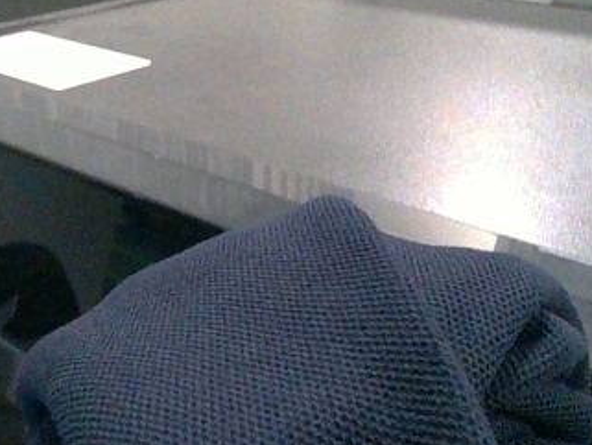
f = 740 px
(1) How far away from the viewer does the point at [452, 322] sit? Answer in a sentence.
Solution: Seen from the camera, the point at [452, 322] lies at a depth of 85 millimeters.
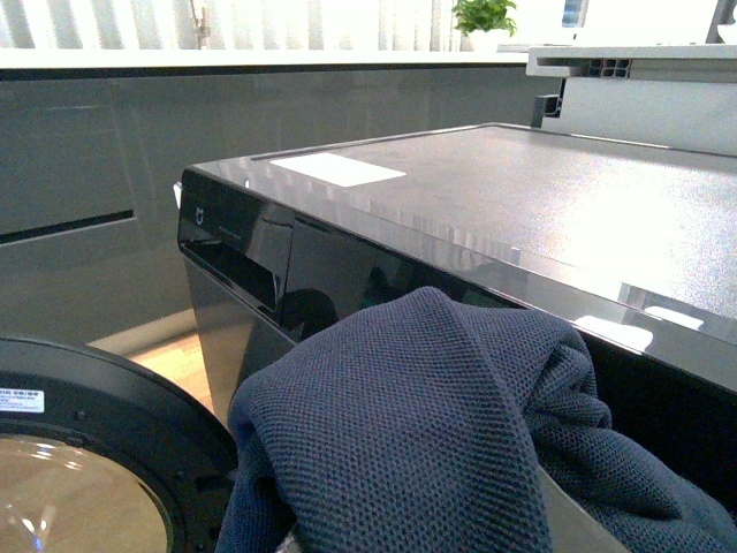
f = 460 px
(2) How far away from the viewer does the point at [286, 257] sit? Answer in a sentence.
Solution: Seen from the camera, the point at [286, 257] lies at a depth of 322 millimeters.
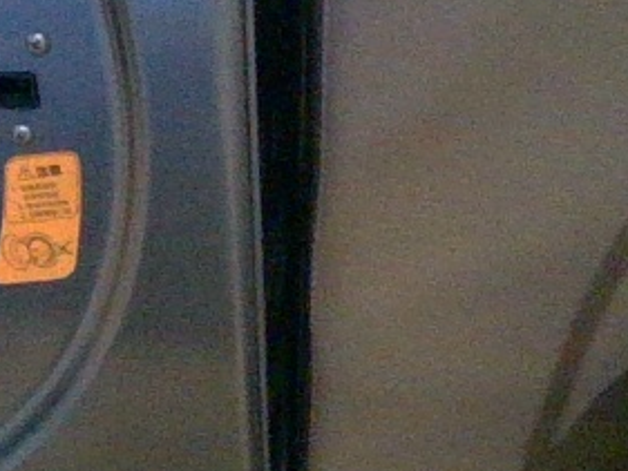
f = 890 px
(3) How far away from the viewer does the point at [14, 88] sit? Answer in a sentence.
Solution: Seen from the camera, the point at [14, 88] lies at a depth of 333 millimeters.
